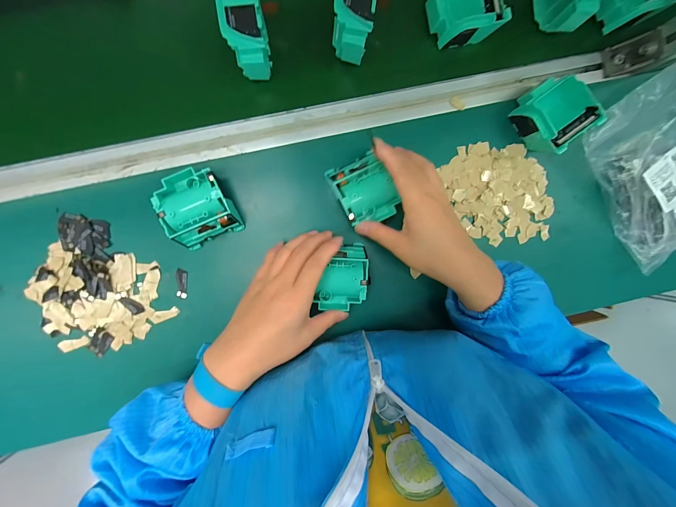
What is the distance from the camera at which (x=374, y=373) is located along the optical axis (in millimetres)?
237

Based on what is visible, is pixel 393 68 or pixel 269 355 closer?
pixel 269 355

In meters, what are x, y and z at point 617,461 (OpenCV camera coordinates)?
(0.179, 0.134, 0.190)

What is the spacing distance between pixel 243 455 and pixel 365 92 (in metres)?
0.41

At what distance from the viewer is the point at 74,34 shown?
349mm

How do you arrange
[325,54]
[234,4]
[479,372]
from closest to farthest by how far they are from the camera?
[479,372], [234,4], [325,54]

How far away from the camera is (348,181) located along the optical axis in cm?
34.5

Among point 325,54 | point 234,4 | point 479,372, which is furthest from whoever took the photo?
point 325,54

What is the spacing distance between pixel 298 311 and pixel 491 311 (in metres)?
0.19

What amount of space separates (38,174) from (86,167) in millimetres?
54

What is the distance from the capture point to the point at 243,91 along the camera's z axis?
0.39 metres

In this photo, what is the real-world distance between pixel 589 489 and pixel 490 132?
0.36m

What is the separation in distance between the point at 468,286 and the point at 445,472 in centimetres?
16.2

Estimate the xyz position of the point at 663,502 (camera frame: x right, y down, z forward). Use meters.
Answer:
(0.184, 0.141, 0.168)

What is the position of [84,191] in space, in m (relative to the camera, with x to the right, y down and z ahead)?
(-0.302, -0.074, 0.353)

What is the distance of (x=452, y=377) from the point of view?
0.25m

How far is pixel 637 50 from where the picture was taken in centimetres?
36.1

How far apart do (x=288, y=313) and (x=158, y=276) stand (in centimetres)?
19.4

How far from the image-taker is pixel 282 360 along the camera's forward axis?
0.958 ft

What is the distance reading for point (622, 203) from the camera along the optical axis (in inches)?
14.97

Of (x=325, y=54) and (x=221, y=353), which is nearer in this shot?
(x=221, y=353)

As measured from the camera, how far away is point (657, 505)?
16.8 centimetres

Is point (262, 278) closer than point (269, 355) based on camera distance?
No
